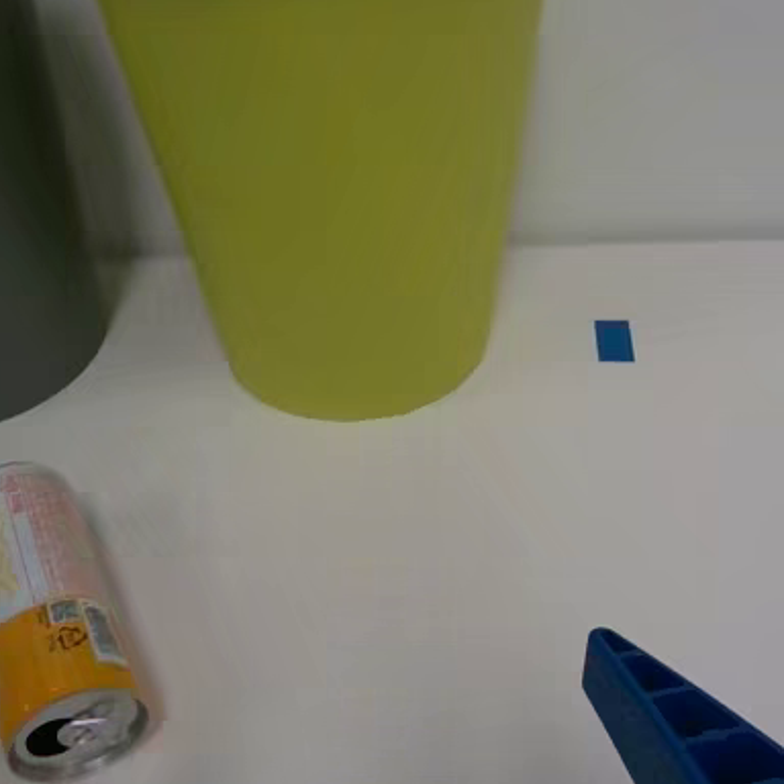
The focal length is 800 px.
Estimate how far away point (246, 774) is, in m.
0.295
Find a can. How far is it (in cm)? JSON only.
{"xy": [64, 678], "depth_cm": 27.5}
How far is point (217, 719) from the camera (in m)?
0.313
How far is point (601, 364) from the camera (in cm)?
43.6
